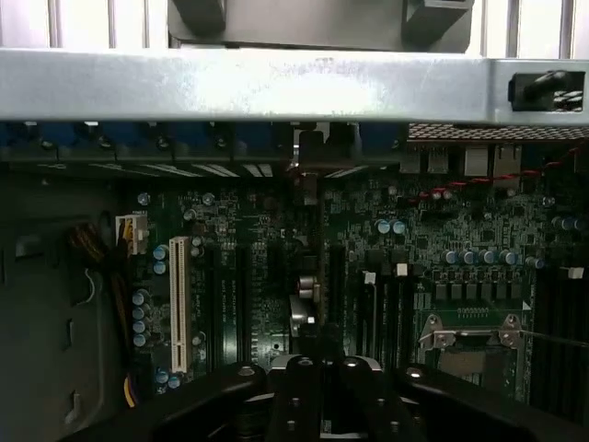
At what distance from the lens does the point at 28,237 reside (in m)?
0.15

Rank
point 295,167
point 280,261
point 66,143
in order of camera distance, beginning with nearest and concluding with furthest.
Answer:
point 66,143
point 295,167
point 280,261

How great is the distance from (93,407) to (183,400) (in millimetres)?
160

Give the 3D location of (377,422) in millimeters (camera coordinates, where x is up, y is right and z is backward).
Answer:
(-42, 18, -76)

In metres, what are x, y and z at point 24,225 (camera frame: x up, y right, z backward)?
(0.000, -0.111, -0.148)

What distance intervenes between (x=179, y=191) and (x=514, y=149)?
208 mm

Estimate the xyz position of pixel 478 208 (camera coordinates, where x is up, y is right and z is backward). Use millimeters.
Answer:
(12, 125, -243)

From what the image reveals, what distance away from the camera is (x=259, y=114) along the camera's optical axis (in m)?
0.09

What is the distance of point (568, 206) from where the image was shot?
24.6 cm

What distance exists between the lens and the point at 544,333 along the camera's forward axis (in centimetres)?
25.1

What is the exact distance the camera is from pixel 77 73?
84mm

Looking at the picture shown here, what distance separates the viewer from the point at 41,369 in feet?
0.53

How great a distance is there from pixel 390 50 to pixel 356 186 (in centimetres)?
10.2

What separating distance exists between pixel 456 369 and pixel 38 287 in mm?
254

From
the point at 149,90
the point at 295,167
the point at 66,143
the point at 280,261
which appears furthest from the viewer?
the point at 280,261

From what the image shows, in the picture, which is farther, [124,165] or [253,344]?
[253,344]

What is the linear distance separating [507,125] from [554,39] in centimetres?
24.1

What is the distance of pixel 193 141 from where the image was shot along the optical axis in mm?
118

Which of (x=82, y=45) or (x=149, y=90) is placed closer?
(x=149, y=90)

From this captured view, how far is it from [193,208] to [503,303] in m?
0.22

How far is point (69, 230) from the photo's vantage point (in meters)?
0.18

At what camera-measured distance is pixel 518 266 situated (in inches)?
9.73

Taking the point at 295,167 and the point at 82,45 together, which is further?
the point at 82,45
